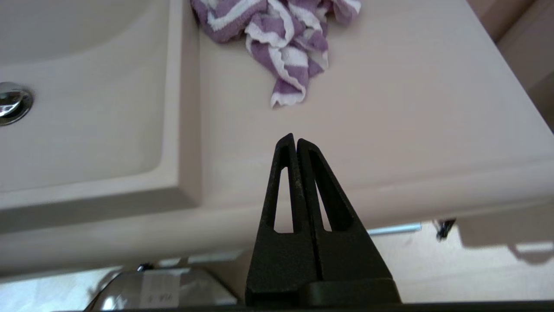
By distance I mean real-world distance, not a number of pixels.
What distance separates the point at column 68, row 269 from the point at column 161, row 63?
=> About 26.7 centimeters.
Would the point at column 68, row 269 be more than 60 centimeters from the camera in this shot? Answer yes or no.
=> no
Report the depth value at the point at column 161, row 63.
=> Roughly 38.2 centimeters from the viewpoint.
